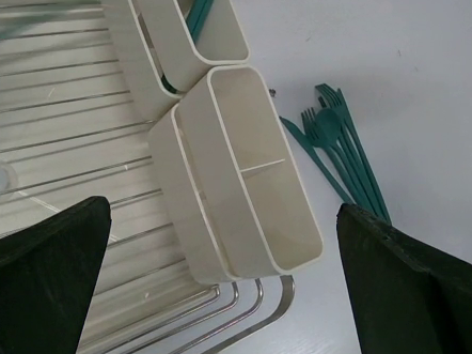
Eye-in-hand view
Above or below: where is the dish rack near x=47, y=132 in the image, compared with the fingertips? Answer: Above.
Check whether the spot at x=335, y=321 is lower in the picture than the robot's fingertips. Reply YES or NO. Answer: YES.
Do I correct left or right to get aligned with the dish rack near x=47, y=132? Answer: left
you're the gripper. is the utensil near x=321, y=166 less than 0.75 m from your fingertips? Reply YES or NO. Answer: YES.
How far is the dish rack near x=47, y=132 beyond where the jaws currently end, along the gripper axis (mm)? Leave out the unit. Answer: 162
